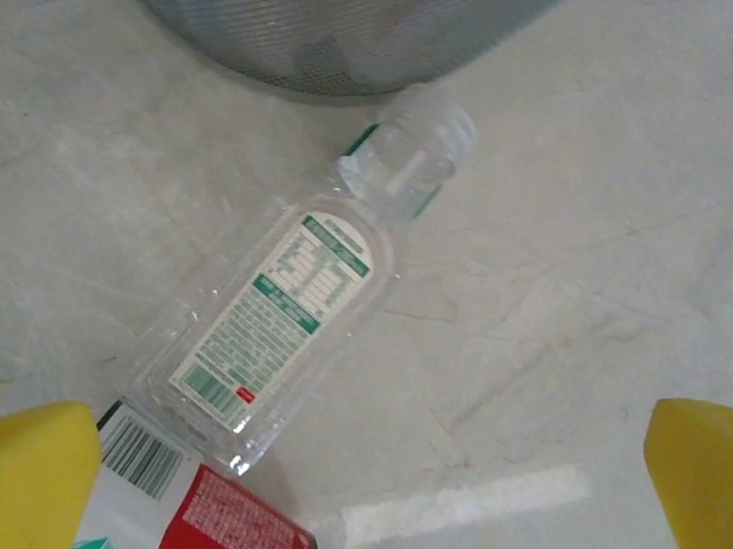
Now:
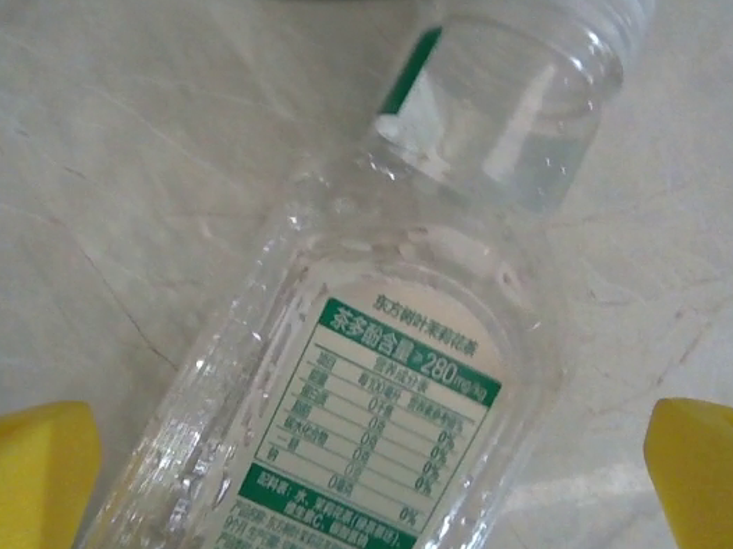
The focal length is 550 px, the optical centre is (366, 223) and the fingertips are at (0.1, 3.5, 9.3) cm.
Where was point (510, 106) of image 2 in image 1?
[402, 166]
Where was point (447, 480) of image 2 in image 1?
[339, 303]
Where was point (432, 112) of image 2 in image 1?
[366, 159]
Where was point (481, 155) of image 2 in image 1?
[387, 184]
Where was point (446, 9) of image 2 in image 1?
[385, 120]
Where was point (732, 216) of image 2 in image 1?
[541, 229]
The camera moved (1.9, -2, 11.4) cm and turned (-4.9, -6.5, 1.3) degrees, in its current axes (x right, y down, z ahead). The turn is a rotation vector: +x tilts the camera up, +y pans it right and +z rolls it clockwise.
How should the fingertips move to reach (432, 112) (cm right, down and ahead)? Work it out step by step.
In image 1: (366, 159)
Lens distortion: too large to triangulate
Depth ≈ 9.6 cm
Right of the camera = (x - centre x) * depth / focal length = (432 - 366) * 9.6 / 550 = 1.2 cm
Down from the camera = (y - centre y) * depth / focal length = (112 - 223) * 9.6 / 550 = -1.9 cm
From the fingertips = (right, down, depth) - fingertips = (1.2, -1.9, 9.6) - (0.1, 3.5, 9.3) = (1.1, -5.4, 0.3) cm
Would the fingertips close on that exact spot? no
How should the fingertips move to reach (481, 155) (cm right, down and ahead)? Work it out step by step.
In image 1: (387, 184)
Lens distortion: too large to triangulate
Depth ≈ 10.0 cm
Right of the camera = (x - centre x) * depth / focal length = (481 - 366) * 10.0 / 550 = 2.1 cm
Down from the camera = (y - centre y) * depth / focal length = (155 - 223) * 10.0 / 550 = -1.2 cm
From the fingertips = (right, down, depth) - fingertips = (2.1, -1.2, 10.0) - (0.1, 3.5, 9.3) = (2.0, -4.7, 0.7) cm
Would the fingertips close on that exact spot? no
